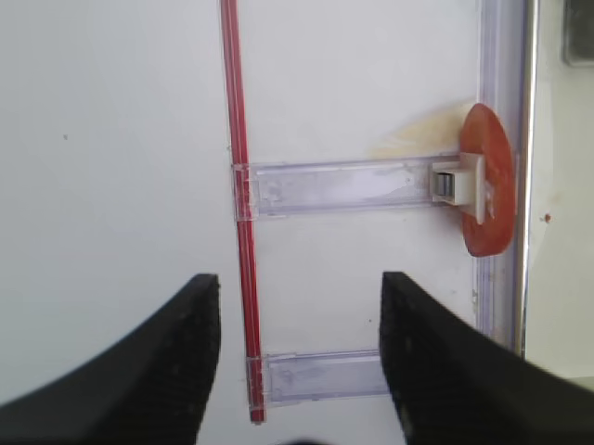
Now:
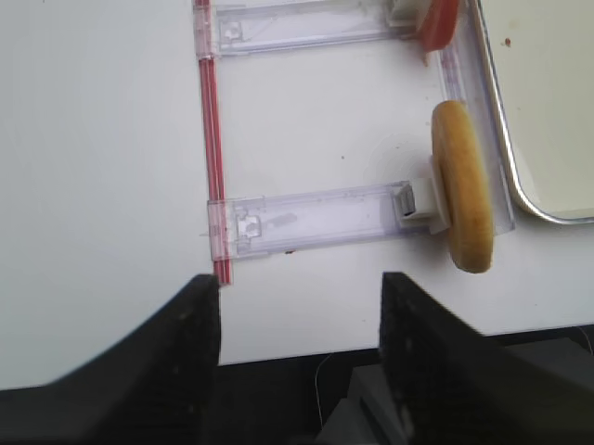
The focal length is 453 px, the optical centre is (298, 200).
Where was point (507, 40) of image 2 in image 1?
[547, 216]
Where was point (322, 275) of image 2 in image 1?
[342, 418]
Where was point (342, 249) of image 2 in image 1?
[361, 399]
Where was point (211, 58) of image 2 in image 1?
[249, 220]
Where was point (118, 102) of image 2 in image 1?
[158, 257]
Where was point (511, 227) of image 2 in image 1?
hidden
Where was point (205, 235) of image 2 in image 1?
[243, 380]
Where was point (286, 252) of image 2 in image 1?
[313, 400]
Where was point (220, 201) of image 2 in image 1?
[256, 355]
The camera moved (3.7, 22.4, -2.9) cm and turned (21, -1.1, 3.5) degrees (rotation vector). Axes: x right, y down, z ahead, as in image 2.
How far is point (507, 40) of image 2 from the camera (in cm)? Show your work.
Match in image 1: (547, 216)
Lens distortion: small
Without the rotation = (547, 216) rotated by (-21, 1.1, -3.5) degrees = (585, 376)
Disparity in y = 376 − 40 = 336 px
Pixels from centre = 376 − 200 = 176 px
Depth = (focal length × move down − pixels from centre × move ahead) ÷ disparity = (453 × 22.4 − 176 × (-2.9)) ÷ 336 = (10147.2 − (-510.4)) ÷ 336 = 10657.6 ÷ 336 = 31.7 cm
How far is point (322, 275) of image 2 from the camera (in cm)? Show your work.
Match in image 1: (342, 418)
Lens distortion: small
Without the rotation = (342, 418) rotated by (-21, 1.1, -3.5) degrees = (390, 677)
Disparity in y = 677 − 275 = 402 px
Pixels from centre = 677 − 200 = 477 px
Depth = (focal length × move down − pixels from centre × move ahead) ÷ disparity = (453 × 22.4 − 477 × (-2.9)) ÷ 402 = (10147.2 − (-1383.3)) ÷ 402 = 11530.5 ÷ 402 = 28.7 cm
